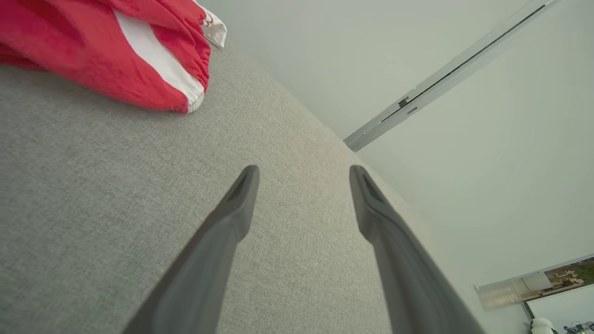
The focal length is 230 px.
distance camera the spot at pixel (515,135)
Roughly 73.0 cm.

What is the depth value of the spot at pixel (87,146)?
15.0 cm.

Does the spot at pixel (57,302) appear closer to the camera than the spot at pixel (209,274) in this picture?
No

Using depth, how far is the spot at pixel (515,135) from the spot at pixel (209,274)?
It comes to 101.4 cm.

From this vantage point, how far off is the spot at pixel (329,43)?
65.3 cm, roughly.

Would you say the spot at pixel (314,35) sits under 30 cm away from the camera?
No

